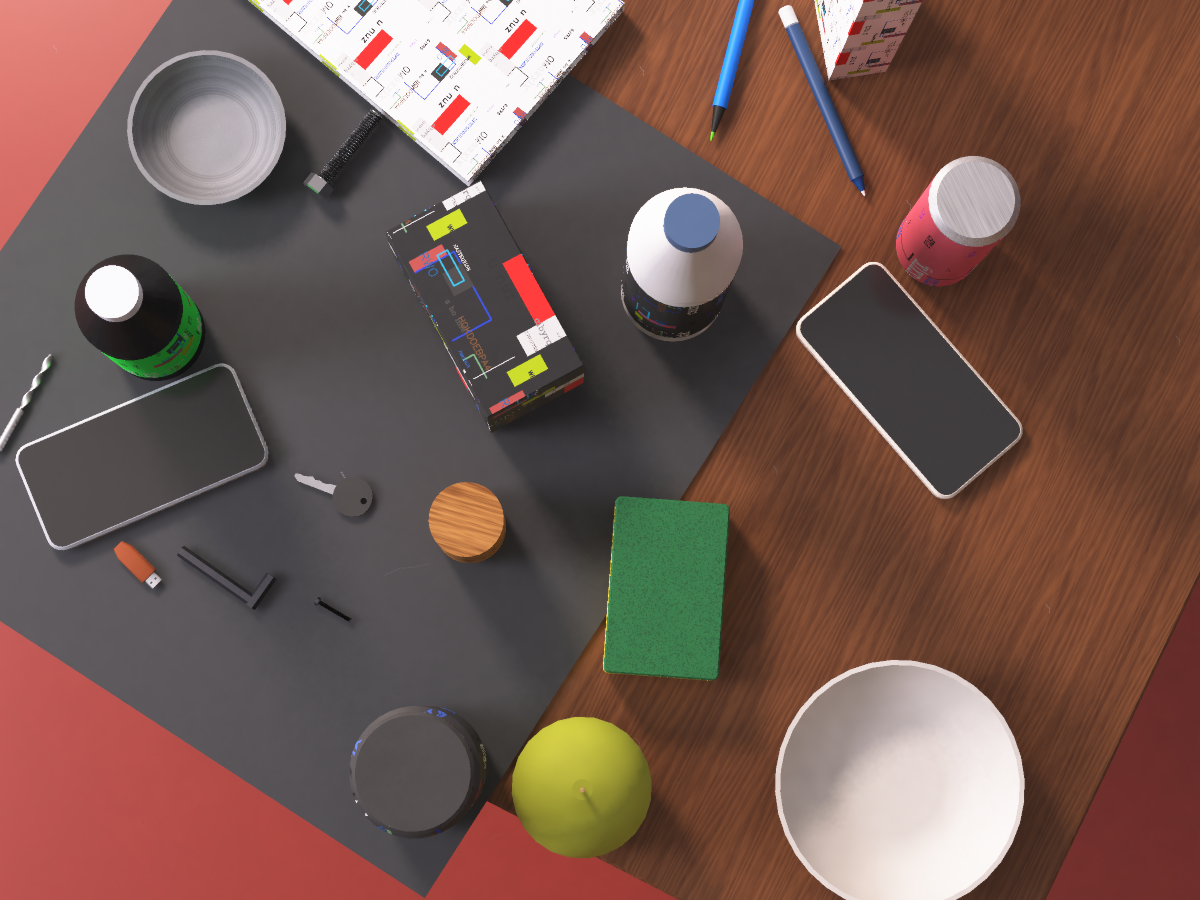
Pixel x=834, y=115 has a depth from the camera of 4.7 feet.
Relative to the camera, the plug @ x=137, y=564 sits at a depth of 4.6 feet.
The estimated distance from the hex key @ x=226, y=580 to pixel x=405, y=750 is 0.7 feet.
